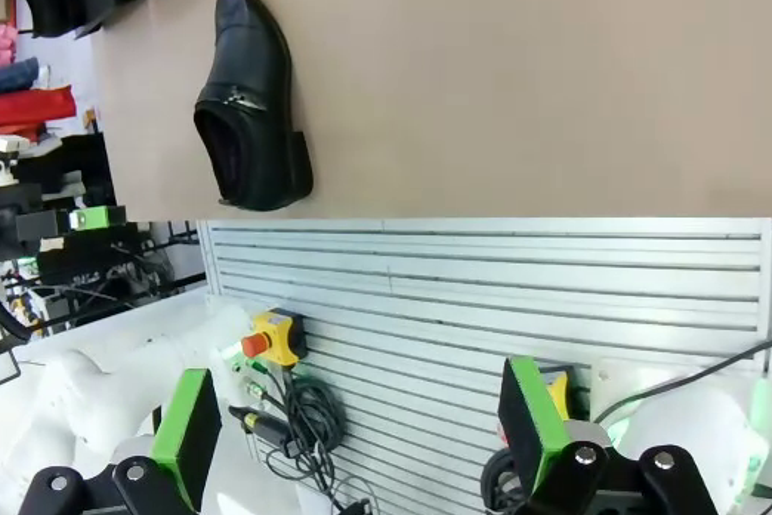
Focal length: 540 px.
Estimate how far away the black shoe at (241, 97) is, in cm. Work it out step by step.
Physical span ≈ 10.4 cm
Edges: (196, 106), (290, 88)
Span in pixels = sqrt((290 - 196)^2 + (106 - 88)^2) = 96 px
Distance = focal length * physical span / span in pixels = 540 * 10.4 / 96 = 58.5 cm
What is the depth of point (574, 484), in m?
0.09
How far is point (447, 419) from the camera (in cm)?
72.2
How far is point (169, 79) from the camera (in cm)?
77.6
